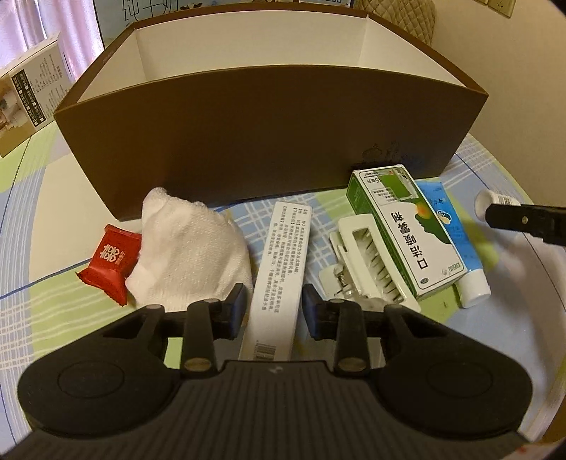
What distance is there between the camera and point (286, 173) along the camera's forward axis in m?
0.196

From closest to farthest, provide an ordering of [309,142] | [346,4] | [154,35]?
[309,142], [154,35], [346,4]

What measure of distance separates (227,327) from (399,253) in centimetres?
11.4

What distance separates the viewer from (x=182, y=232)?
5.65 inches

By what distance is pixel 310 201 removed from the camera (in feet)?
0.700

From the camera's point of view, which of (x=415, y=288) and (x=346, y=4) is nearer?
(x=415, y=288)

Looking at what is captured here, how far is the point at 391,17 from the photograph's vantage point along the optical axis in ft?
1.634

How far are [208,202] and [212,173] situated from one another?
32 mm

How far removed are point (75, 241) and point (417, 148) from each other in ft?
1.013

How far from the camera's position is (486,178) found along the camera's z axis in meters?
0.242

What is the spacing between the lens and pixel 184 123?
5.50 inches

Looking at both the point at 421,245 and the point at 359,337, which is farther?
the point at 421,245

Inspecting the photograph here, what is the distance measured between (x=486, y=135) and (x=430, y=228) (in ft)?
2.602

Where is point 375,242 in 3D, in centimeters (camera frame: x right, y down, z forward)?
(6.4, 1.1, 16.1)

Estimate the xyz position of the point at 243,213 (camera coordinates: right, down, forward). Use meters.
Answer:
(-0.025, -0.009, 0.205)

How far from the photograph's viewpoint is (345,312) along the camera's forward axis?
91 millimetres

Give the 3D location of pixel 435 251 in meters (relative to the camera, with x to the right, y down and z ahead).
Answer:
(0.107, 0.018, 0.152)

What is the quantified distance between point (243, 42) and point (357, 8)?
1.291 ft

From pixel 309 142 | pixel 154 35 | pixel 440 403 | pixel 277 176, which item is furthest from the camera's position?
pixel 154 35

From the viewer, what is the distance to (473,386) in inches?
1.60

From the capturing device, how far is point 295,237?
0.154 meters

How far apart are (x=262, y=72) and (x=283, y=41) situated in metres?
0.255
